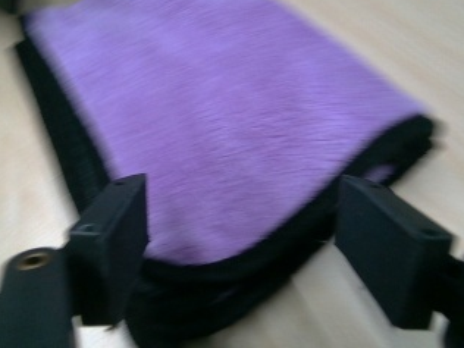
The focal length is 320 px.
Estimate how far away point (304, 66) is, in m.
0.171
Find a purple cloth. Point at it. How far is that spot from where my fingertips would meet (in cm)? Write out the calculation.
Where the fingertips would meet: at (235, 196), depth ≈ 11.2 cm
Purple cloth: at (229, 104), depth ≈ 16.4 cm
Ahead = object depth − fingertip depth = 16.4 − 11.2 = 5.2 cm
Right of the fingertips ≈ 0.1 cm
Down from the fingertips ≈ -4.3 cm
Distance = √(ahead² + right² + down²) = √(5.2² + 0.1² + (-4.3)²) = 6.7 cm
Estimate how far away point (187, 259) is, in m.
0.106
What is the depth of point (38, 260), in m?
0.064
